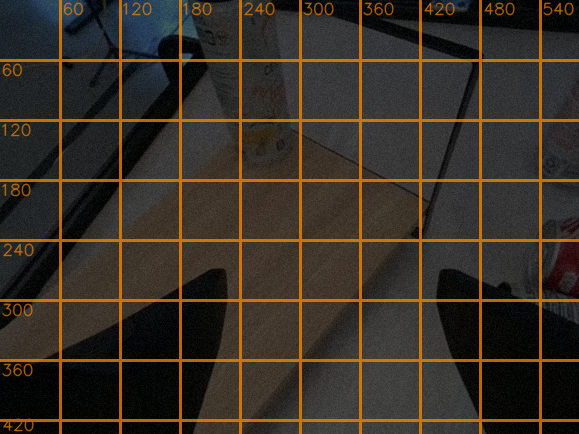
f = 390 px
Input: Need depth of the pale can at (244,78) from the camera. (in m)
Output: 0.295 m.
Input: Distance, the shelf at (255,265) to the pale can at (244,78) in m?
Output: 0.144 m.
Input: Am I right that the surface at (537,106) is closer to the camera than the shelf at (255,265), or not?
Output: No.
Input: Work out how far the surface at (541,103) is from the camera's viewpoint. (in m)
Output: 0.444 m.
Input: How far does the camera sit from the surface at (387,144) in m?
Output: 0.433 m.
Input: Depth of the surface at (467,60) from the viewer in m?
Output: 0.218 m.
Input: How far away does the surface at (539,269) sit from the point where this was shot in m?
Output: 0.298 m.
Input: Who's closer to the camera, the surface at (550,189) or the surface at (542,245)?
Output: The surface at (542,245).
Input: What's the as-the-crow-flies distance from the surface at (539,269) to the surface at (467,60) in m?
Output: 0.176 m.
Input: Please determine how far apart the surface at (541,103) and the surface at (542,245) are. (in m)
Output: 0.223 m.
